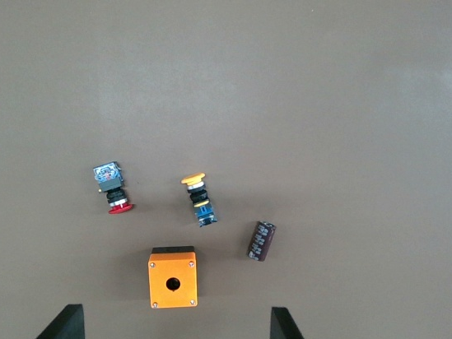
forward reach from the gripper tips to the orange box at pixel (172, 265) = 31.2 centimeters
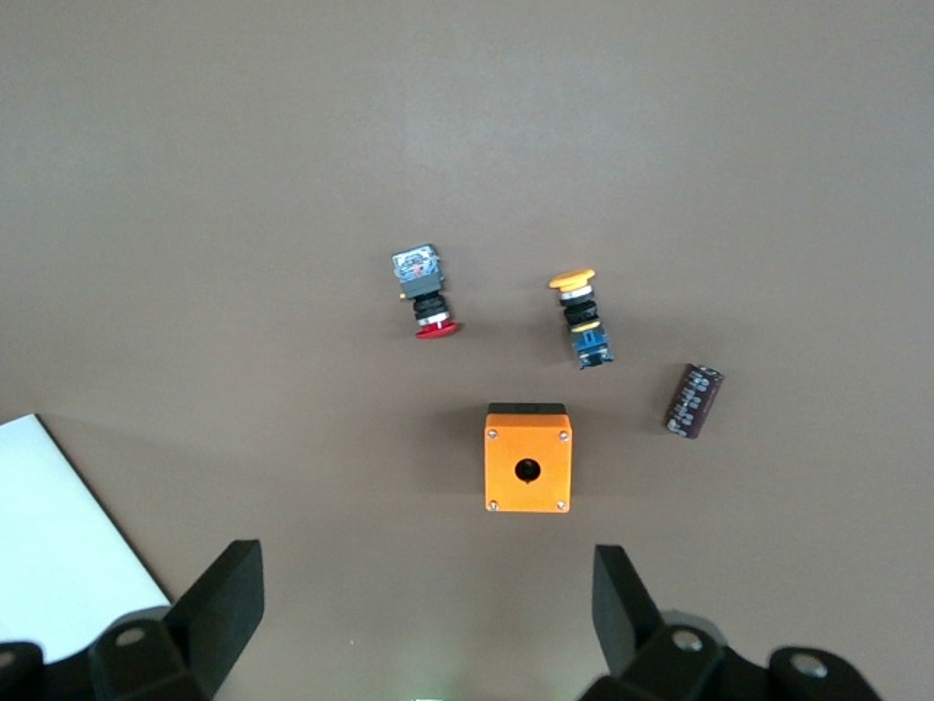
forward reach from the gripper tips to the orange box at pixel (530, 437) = 30.3 centimeters
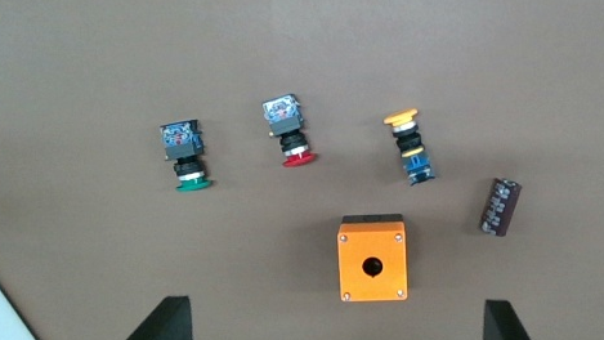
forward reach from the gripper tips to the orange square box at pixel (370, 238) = 35.9 centimeters
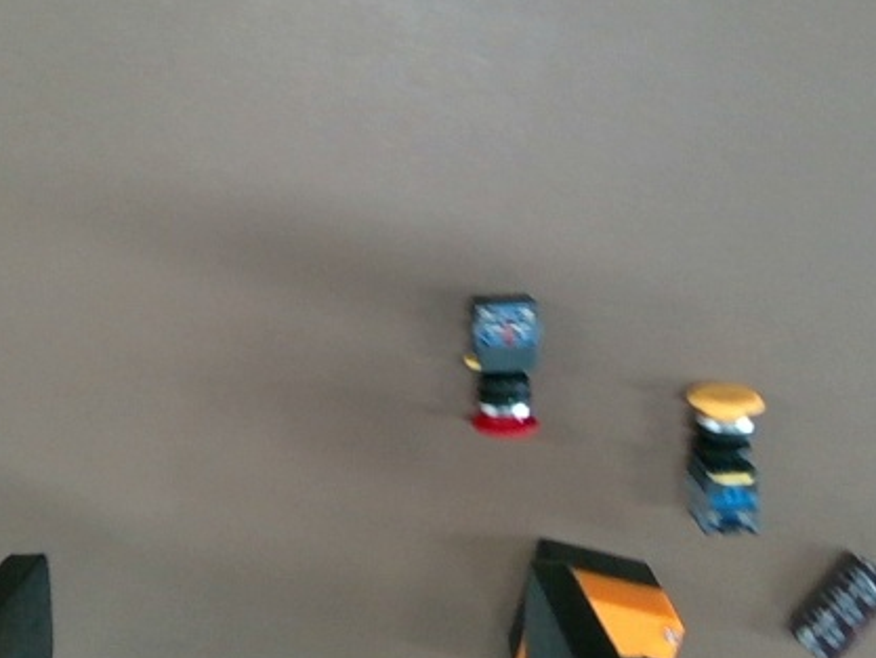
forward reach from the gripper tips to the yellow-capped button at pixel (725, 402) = 28.5 centimeters
